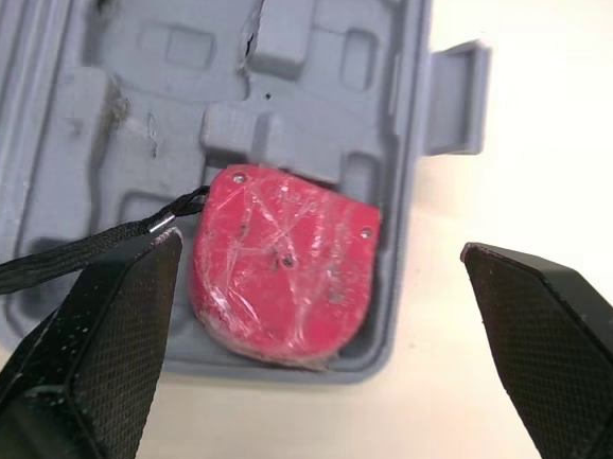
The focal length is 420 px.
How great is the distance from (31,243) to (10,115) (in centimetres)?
3.6

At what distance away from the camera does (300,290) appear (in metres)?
0.129

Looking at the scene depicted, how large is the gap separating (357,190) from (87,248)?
9.2cm

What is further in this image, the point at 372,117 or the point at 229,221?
the point at 372,117

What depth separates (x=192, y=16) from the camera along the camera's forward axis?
0.462ft

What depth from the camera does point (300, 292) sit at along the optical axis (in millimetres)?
129

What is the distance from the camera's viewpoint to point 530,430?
76 millimetres

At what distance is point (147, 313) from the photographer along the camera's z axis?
78 mm

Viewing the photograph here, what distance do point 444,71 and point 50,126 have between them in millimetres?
131

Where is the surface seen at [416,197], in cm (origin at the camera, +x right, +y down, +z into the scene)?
(4.5, -1.3, 17.1)

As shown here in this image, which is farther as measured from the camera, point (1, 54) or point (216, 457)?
point (216, 457)

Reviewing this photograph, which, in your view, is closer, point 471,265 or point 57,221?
point 471,265

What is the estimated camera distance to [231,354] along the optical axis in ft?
0.432

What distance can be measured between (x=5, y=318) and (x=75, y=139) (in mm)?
54

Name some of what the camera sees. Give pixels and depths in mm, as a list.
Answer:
- strap [73,252]: 115 mm
- tape measure [279,263]: 127 mm

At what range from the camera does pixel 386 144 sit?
0.155 m

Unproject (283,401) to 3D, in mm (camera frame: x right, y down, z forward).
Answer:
(-8, 62, 150)

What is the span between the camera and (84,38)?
0.123m
